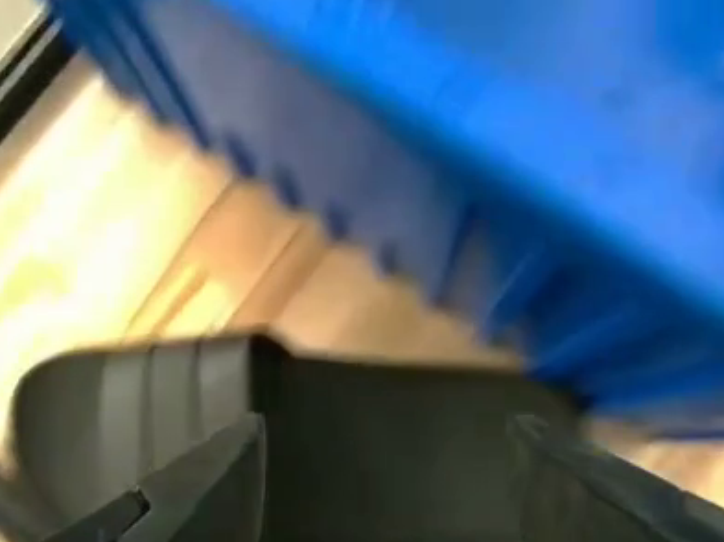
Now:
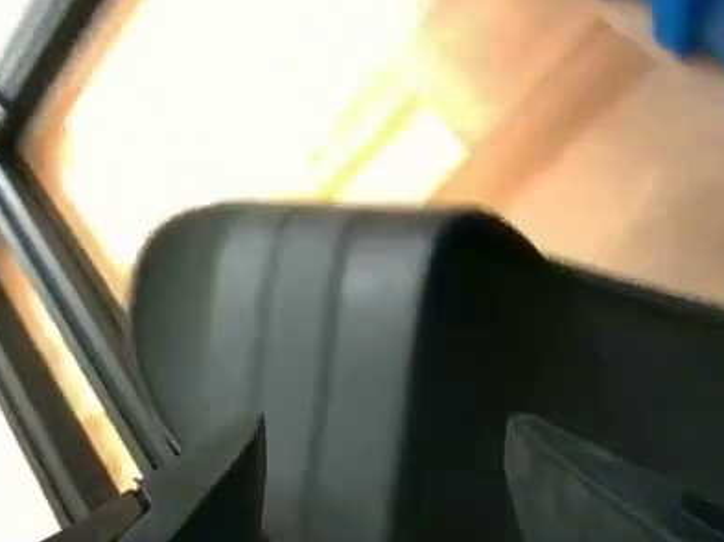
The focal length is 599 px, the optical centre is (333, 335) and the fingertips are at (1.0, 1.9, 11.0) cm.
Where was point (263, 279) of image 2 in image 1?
[137, 388]
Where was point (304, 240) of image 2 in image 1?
[169, 358]
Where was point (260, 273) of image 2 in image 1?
[135, 385]
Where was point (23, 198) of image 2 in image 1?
out of view
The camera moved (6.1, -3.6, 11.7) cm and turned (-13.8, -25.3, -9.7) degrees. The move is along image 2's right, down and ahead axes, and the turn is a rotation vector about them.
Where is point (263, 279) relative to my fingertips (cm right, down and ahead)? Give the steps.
In image 1: (137, 388)
Lens distortion: small
Without the rotation = (137, 388) rotated by (13.8, 25.3, 9.7) degrees = (414, 231)
Disparity in x = 414 - 263 = 151 px
Pixels from centre = 414 - 333 = 81 px
Depth = (focal length * move right - pixels from centre * move ahead) / disparity = (599 * 6.1 - 81 * 11.7) / 151 = (3653.9 - 947.7) / 151 = 2706.2 / 151 = 17.9 cm
Right of the camera = (x - centre x) * depth / focal length = (263 - 333) * 17.9 / 599 = -2.1 cm
Down from the camera = (y - centre y) * depth / focal length = (279 - 335) * 17.9 / 599 = -1.7 cm
Offset = (right, down, depth) - fingertips = (-2.1, -1.7, 17.9) - (1.0, 1.9, 11.0) = (-3.1, -3.6, 6.9) cm
Between the fingers? no
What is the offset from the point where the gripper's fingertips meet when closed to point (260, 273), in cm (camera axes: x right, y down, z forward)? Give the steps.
In image 1: (135, 385)
Lens distortion: small
Without the rotation = (135, 385) rotated by (13.8, 25.3, 9.7) degrees = (413, 228)
Disparity in x = 413 - 260 = 153 px
Pixels from centre = 413 - 333 = 80 px
Depth = (focal length * move right - pixels from centre * move ahead) / disparity = (599 * 6.1 - 80 * 11.7) / 153 = (3653.9 - 936) / 153 = 2717.9 / 153 = 17.8 cm
Right of the camera = (x - centre x) * depth / focal length = (260 - 333) * 17.8 / 599 = -2.2 cm
Down from the camera = (y - centre y) * depth / focal length = (273 - 335) * 17.8 / 599 = -1.8 cm
Offset = (right, down, depth) - fingertips = (-2.2, -1.8, 17.8) - (1.0, 1.9, 11.0) = (-3.2, -3.7, 6.8) cm
Between the fingers? no
